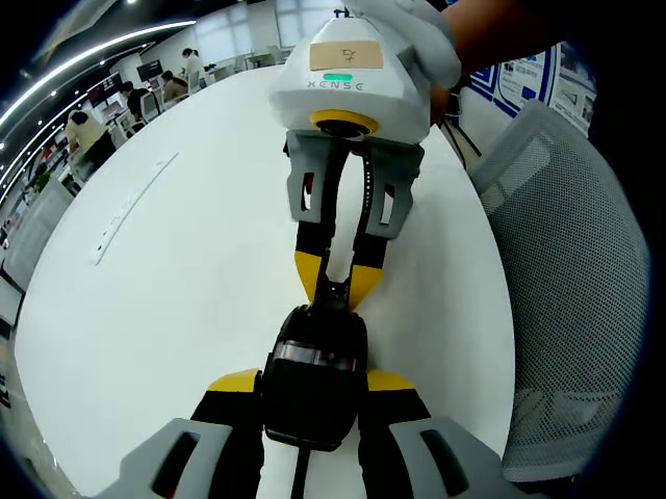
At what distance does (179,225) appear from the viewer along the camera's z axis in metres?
0.254

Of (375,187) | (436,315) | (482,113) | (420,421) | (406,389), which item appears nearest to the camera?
(420,421)

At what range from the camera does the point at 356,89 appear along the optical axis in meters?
0.055

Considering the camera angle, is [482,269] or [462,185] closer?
[482,269]

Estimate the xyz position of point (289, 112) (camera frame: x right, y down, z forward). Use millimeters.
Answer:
(-13, -62, 74)

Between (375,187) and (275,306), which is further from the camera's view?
(275,306)

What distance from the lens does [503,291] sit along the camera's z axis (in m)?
0.182

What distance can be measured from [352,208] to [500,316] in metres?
0.206

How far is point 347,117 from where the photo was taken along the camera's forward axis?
0.069 meters

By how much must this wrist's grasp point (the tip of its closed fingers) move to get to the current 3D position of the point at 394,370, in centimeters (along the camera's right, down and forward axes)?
(5.5, 2.7, 4.1)

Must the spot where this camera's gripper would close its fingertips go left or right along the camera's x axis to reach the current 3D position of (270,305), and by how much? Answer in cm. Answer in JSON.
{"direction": "left", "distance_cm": 5.0}

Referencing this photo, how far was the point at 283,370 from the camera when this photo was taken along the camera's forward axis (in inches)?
3.21

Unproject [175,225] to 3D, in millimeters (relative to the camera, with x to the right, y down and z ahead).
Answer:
(-203, -54, 255)

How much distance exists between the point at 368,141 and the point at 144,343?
0.276 metres

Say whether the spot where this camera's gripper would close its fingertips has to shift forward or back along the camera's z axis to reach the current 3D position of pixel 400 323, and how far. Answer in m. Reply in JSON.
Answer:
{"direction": "forward", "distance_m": 0.061}

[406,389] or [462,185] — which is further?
[462,185]

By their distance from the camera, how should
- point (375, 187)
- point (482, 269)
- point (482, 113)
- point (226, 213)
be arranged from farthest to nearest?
point (482, 113) → point (226, 213) → point (482, 269) → point (375, 187)

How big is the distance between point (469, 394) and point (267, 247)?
24.3 centimetres

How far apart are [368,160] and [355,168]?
0.178 metres

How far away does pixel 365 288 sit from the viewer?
16.0 centimetres

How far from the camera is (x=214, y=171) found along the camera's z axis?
315 millimetres

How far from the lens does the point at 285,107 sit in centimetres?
7.0

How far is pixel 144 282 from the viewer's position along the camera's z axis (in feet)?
0.688

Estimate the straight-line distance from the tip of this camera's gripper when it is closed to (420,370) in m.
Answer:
0.092

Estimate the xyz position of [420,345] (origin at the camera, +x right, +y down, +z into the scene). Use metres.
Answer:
(0.084, 0.069, 0.165)

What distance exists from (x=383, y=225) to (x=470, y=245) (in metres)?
0.151

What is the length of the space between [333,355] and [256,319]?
0.116 meters
